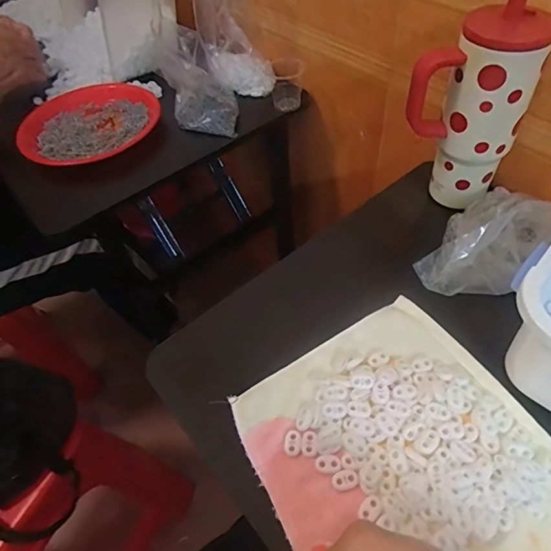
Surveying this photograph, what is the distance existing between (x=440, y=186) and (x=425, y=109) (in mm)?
101

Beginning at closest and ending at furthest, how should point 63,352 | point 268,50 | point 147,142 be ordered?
point 147,142 → point 268,50 → point 63,352

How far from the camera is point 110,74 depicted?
0.873 m

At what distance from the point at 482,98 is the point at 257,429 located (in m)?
0.401

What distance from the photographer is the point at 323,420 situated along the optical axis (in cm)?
40.2

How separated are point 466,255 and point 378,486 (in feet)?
0.723

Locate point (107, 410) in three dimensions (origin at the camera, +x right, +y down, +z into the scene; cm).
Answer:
(-49.9, 40.3, 130.9)

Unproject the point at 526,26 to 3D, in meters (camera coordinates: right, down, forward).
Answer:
(0.242, -0.239, 0.424)

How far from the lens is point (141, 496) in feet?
2.937

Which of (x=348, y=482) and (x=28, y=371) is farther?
(x=28, y=371)

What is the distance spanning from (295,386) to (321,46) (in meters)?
0.606

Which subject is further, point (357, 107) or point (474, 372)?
point (357, 107)

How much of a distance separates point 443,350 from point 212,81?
0.674 m

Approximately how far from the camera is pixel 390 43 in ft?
2.002

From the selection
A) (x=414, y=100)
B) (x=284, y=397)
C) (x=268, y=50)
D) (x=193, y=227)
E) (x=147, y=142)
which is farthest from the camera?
(x=193, y=227)

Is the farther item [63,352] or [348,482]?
[63,352]

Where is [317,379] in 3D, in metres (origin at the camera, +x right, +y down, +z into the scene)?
(0.041, 0.102, 0.430)

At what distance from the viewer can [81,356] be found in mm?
1242

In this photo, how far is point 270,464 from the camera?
0.391 meters

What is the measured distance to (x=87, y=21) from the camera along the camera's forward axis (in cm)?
105.7

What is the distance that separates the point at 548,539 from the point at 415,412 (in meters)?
0.130

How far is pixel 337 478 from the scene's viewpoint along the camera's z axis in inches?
14.80

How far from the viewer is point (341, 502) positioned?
1.203ft
